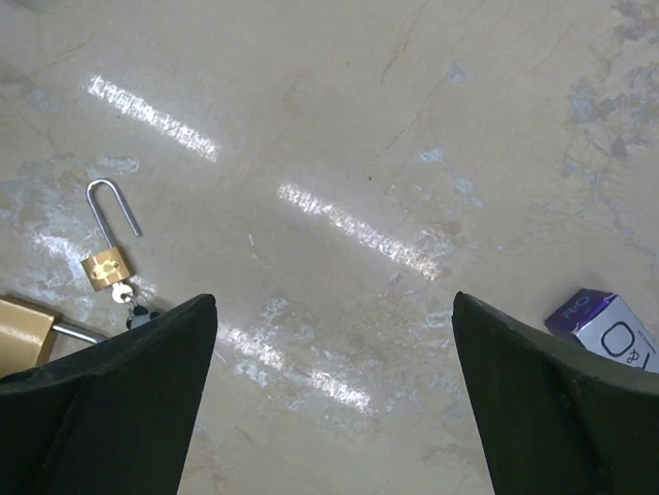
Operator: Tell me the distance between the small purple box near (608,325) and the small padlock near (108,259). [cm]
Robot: 38.9
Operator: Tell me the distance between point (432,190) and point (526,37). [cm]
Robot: 14.8
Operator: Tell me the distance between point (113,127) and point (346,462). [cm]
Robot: 33.4
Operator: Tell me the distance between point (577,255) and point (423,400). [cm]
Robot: 18.2
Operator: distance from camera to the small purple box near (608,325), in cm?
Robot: 30.8
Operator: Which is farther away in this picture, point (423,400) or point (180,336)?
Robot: point (423,400)
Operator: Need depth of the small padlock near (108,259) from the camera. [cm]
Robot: 31.2
